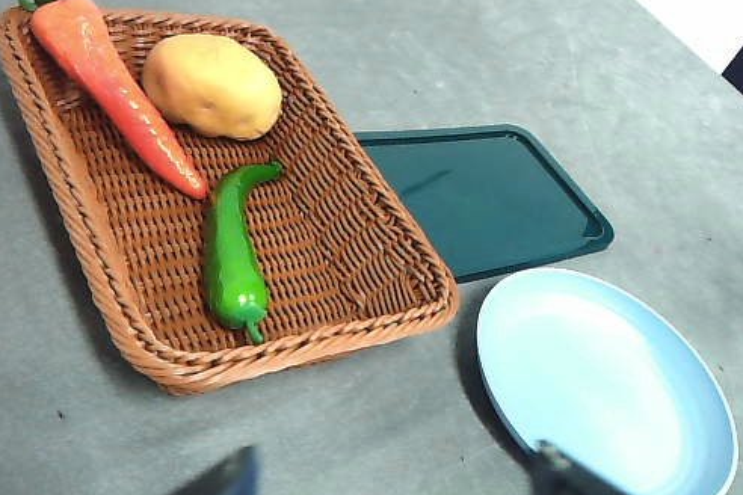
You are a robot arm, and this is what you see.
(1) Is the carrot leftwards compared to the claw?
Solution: Yes
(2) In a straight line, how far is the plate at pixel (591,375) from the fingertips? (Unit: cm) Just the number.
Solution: 39
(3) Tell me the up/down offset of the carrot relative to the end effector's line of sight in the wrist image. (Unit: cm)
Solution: up by 10
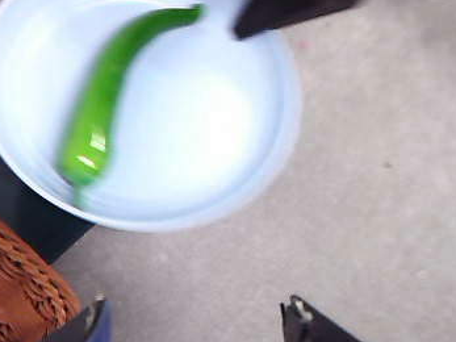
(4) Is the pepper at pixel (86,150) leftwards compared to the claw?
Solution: Yes
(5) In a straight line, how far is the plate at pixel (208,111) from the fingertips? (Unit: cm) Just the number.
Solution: 33
